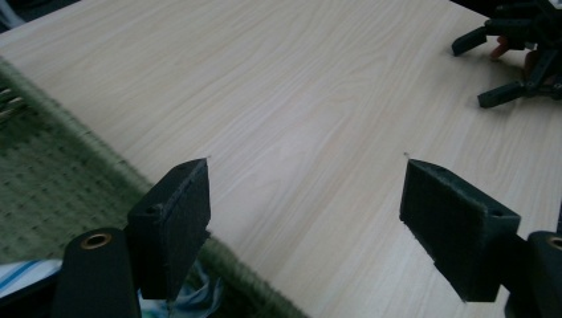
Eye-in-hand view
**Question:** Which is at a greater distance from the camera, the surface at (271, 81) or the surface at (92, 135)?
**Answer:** The surface at (271, 81), by depth.

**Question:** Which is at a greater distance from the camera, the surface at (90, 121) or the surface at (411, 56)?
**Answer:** The surface at (411, 56), by depth.

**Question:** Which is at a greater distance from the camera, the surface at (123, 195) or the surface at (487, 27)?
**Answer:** The surface at (487, 27), by depth.

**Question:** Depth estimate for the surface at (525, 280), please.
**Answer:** Somewhere near 62 mm.

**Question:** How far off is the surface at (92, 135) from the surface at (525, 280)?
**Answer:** 167 mm

